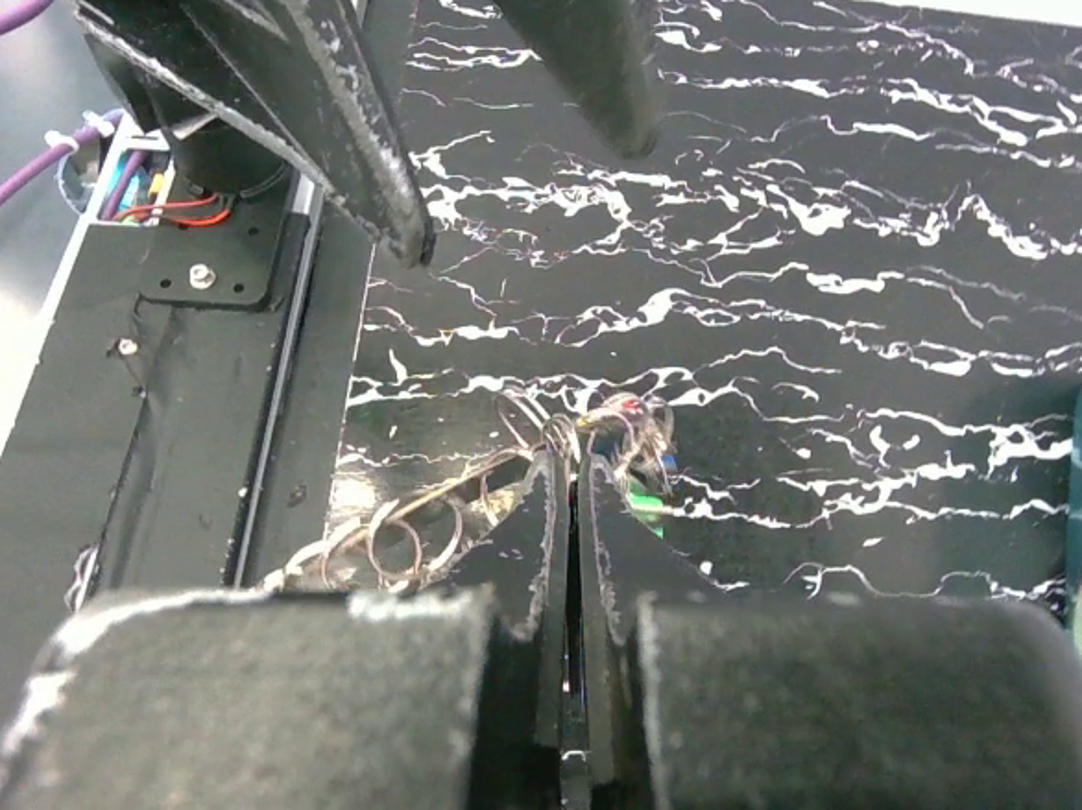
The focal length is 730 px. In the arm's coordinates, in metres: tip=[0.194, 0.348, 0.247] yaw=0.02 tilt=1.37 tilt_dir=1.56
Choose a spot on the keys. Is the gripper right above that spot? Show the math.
Keys: at (645, 432)
Spot straight below the gripper: (513, 639)
Offset right in the image ≈ 0.067 m
Offset up in the image ≈ 0.108 m
Image right, in the arm's axes = (cos(yaw), sin(yaw)) = (cos(0.02), sin(0.02)) = (1.000, 0.020)
Image up, in the arm's axes = (-sin(yaw), cos(yaw)) = (-0.020, 1.000)
Move = offset right × image right + offset up × image up = 0.067 × (1.000, 0.020) + 0.108 × (-0.020, 1.000) = (0.065, 0.109) m
Goal = tip + move = (0.194, 0.348) + (0.065, 0.109) = (0.259, 0.457) m
Distance to move = √(0.065² + 0.109²) = 0.127 m
Lined up (within 0.02 m)? 0.127 ≥ 0.02, so no
